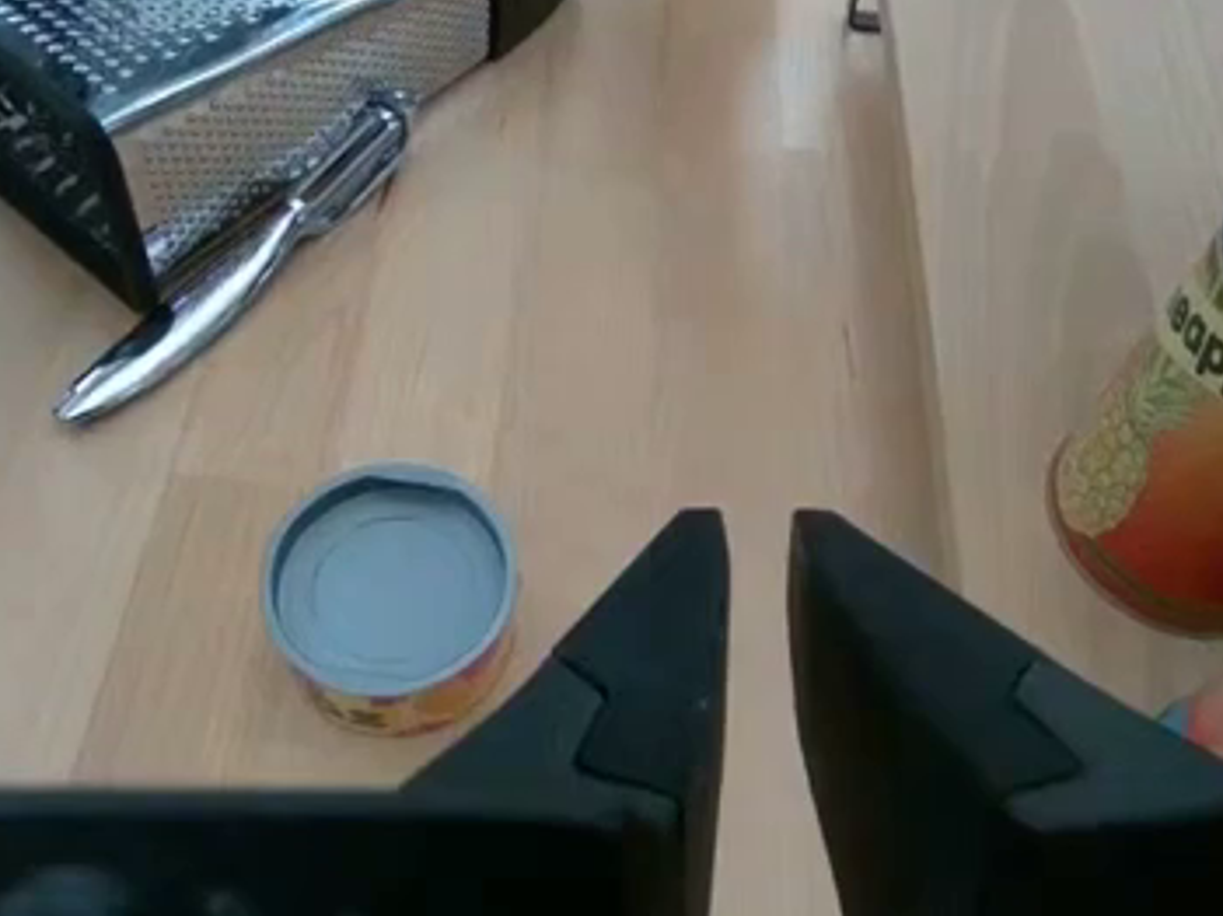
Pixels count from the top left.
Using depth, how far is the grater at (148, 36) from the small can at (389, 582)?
About 184 mm

